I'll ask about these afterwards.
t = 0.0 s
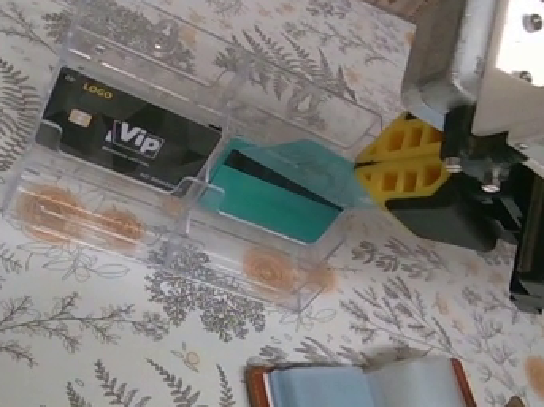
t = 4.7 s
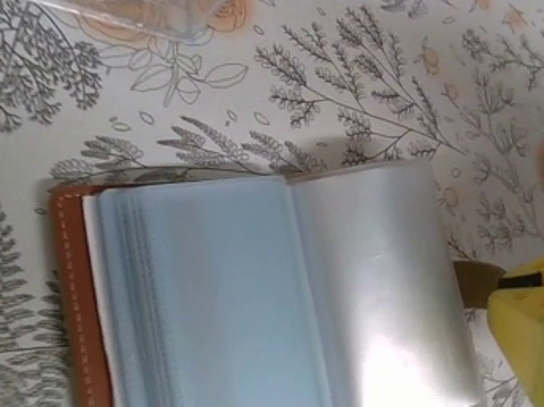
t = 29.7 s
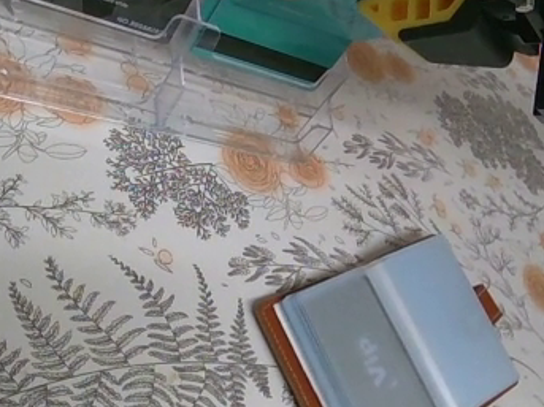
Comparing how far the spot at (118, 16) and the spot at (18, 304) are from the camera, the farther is the spot at (118, 16).
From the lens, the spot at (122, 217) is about 11 in away.
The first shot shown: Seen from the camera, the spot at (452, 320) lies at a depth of 19 in.
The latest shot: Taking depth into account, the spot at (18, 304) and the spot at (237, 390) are 4 in apart.
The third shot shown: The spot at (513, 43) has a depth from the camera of 10 in.
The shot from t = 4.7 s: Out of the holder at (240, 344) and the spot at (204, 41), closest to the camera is the holder at (240, 344).
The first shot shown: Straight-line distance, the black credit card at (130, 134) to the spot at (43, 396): 6 in.
